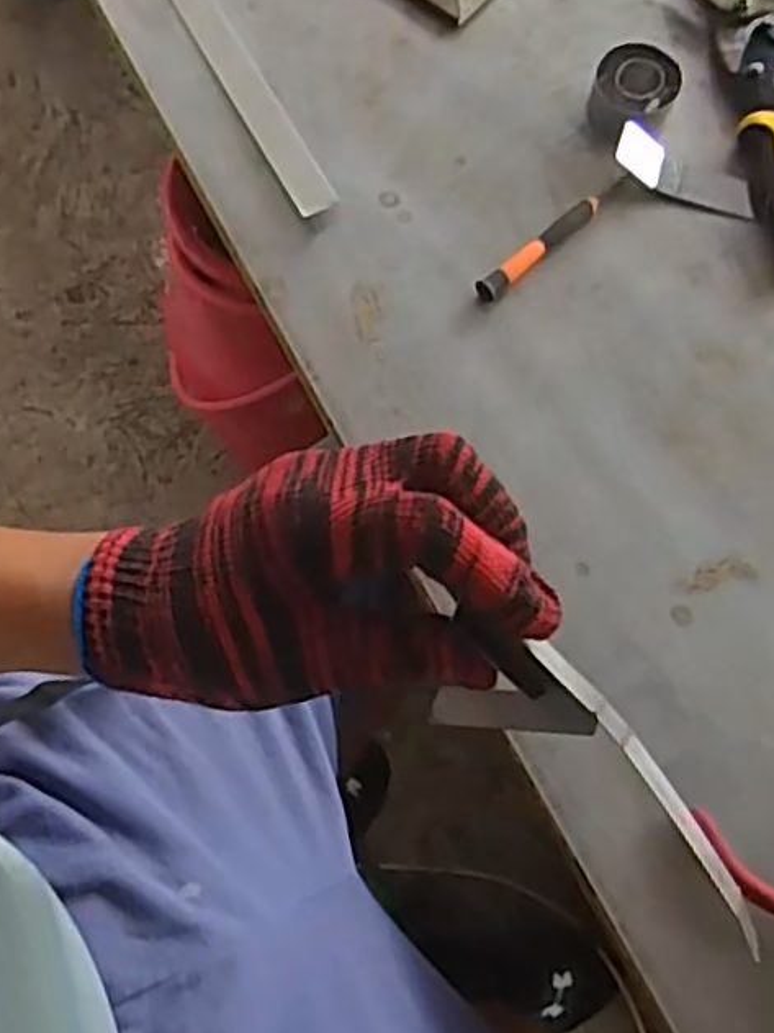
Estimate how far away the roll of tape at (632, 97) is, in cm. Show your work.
Endpoints: (613, 47), (613, 143)
Actual span ≈ 6.1 cm
Apparent span = 143 - 47 = 96 px
Focal length ≈ 980 px
Depth = focal length · actual span / apparent span = 980 · 6.1 / 96 = 62.3 cm
